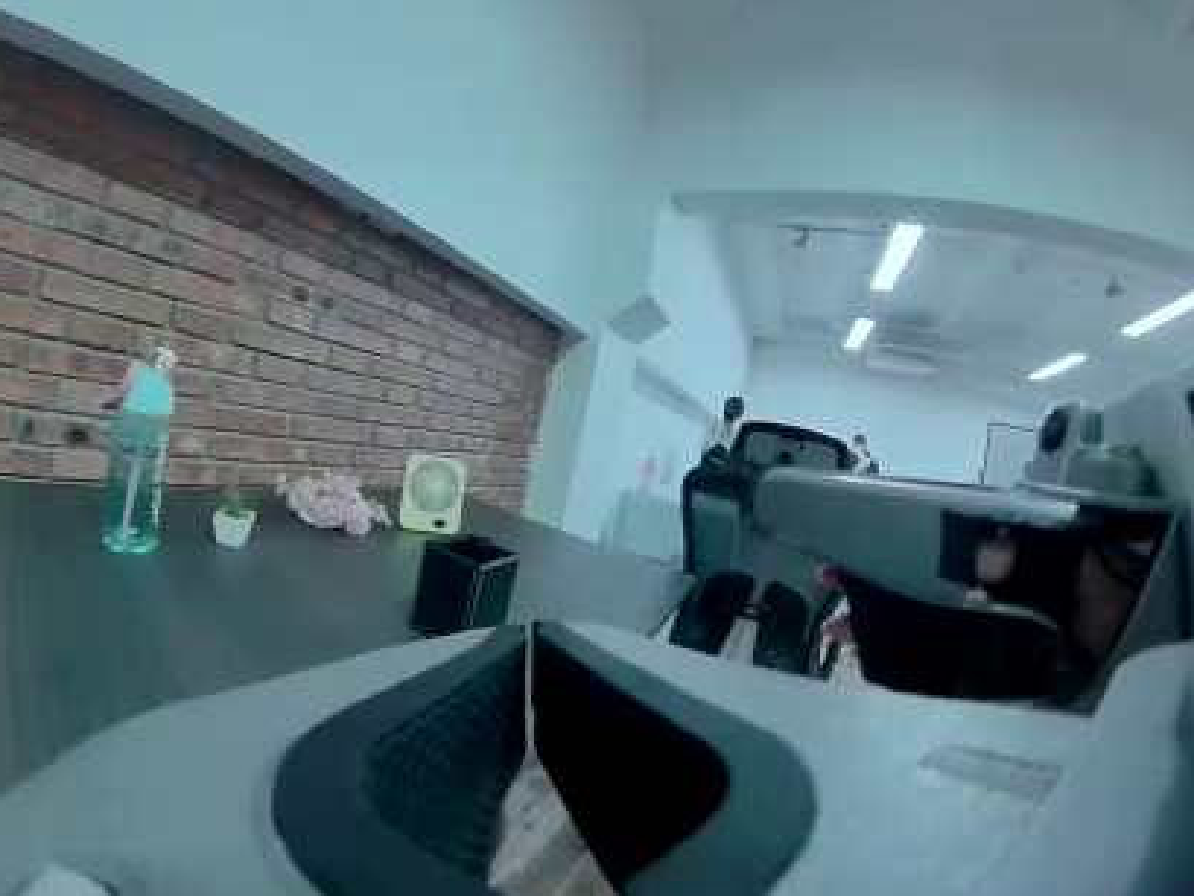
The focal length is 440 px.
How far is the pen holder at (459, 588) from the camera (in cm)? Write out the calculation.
Real size ≈ 10.9 cm
Opposite edges: (419, 580), (508, 598)
Size in pixels = √((508 - 419)² + (598 - 580)²) = 91 px
Distance = focal length · real size / size in pixels = 440 · 10.9 / 91 = 52.7 cm
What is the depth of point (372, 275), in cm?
104.1
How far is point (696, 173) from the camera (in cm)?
171.5
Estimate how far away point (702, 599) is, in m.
1.132
